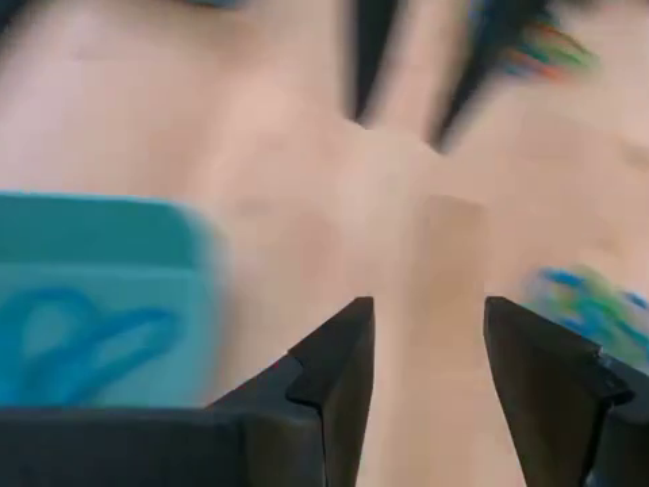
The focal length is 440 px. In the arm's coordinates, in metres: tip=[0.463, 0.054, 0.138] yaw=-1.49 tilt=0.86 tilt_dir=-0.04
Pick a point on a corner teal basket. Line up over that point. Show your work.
Corner teal basket: at (87, 330)
Where the gripper would land: (376, 411)
Gap right in the image ≈ -0.152 m
Gap up in the image ≈ 0.036 m
Image right, in the arm's axes = (cos(yaw), sin(yaw)) = (cos(-1.49), sin(-1.49)) = (0.081, -0.997)
Image up, in the arm's axes = (-sin(yaw), cos(yaw)) = (0.997, 0.081)
Move = gap right × image right + gap up × image up = -0.152 × (0.081, -0.997) + 0.036 × (0.997, 0.081) = (0.024, 0.154) m
Target = tip + move = (0.463, 0.054) + (0.024, 0.154) = (0.487, 0.208) m
Length of the move = √(0.024² + 0.154²) = 0.156 m
Lined up to begin with (within 0.02 m)? 0.156 ≥ 0.02, so no
